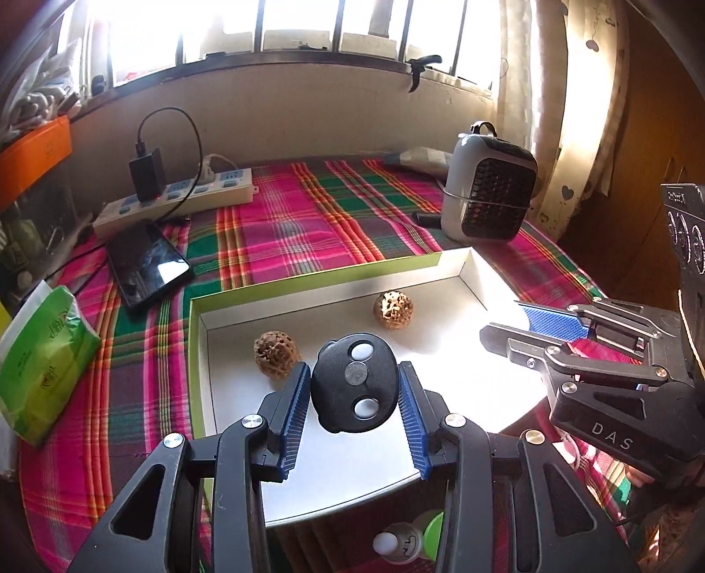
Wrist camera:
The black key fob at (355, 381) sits 11.2 cm from the camera.
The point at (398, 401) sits 10.6 cm from the camera.
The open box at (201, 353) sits 15.7 cm from the camera.
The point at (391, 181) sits 42.3 cm from the camera.
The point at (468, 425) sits 7.4 cm from the camera.
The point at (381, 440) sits 14.8 cm from the camera.
